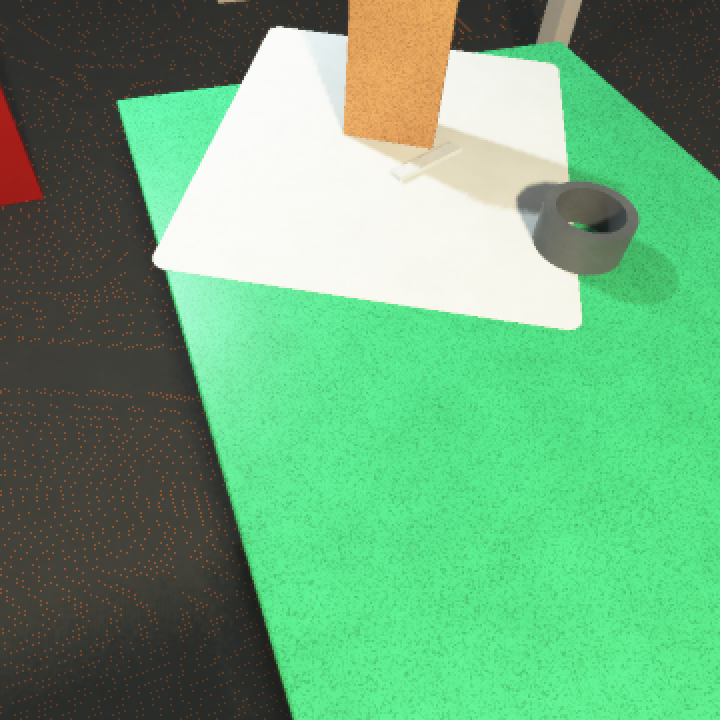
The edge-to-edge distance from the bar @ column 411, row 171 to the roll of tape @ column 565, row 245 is 6.0 in.
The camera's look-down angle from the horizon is 51 degrees.
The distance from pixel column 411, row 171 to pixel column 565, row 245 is 8.5 in.
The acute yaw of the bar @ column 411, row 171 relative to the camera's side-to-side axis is 41 degrees.
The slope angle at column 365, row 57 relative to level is 90 degrees.
